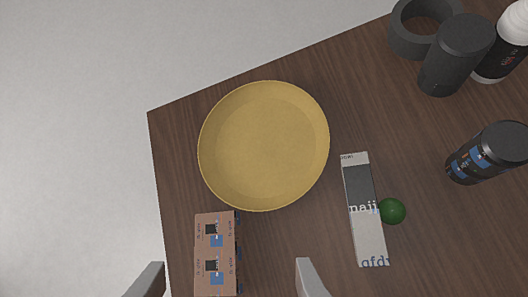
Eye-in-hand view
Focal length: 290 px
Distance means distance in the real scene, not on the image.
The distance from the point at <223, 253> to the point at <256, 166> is 15.5 cm.
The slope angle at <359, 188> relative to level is 0 degrees.
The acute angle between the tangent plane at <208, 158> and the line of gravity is 49 degrees.
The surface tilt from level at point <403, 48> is 90 degrees.
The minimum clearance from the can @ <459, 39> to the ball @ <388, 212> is 18.2 cm.
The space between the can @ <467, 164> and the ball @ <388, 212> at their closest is 8.2 cm.
